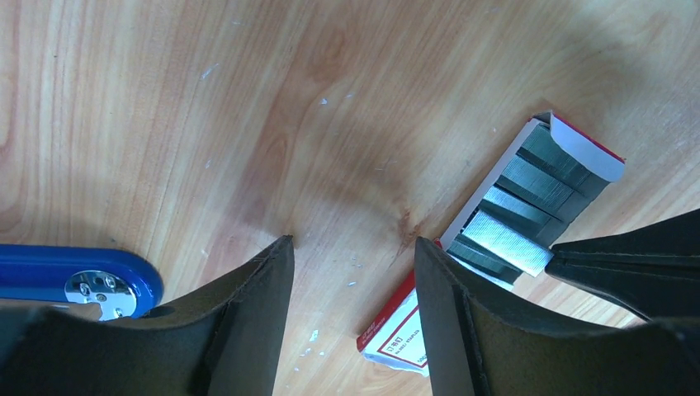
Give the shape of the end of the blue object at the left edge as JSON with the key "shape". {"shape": "rounded"}
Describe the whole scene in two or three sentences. A light wood-grain surface holds an open red-and-white box containing grey metallic strips that look like staples, with a blue and silver object at the left edge. Two dark gripper fingers reach in from the bottom, and a black pointed tool at the right touches one of the metallic strips.
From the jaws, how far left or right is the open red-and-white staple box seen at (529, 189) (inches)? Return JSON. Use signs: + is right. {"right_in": 2.7}
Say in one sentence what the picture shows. The picture shows a wooden surface seen from a gripper's camera, with an open box of grey metallic strips, a black pointed tool touching one of them, and part of a blue object.
